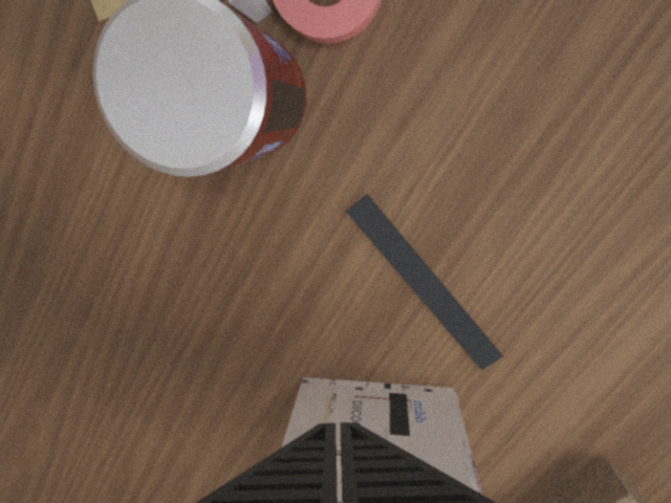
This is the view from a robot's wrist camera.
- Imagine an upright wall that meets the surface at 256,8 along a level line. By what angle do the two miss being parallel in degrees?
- 0 degrees
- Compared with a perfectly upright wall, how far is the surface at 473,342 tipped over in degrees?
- 90 degrees
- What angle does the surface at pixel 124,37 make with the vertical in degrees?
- 90 degrees
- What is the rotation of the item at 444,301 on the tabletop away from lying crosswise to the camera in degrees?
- 49 degrees
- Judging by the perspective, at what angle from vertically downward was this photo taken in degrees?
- 18 degrees
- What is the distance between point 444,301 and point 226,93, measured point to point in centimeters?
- 20 centimetres
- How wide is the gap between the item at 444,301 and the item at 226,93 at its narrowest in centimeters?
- 6 centimetres
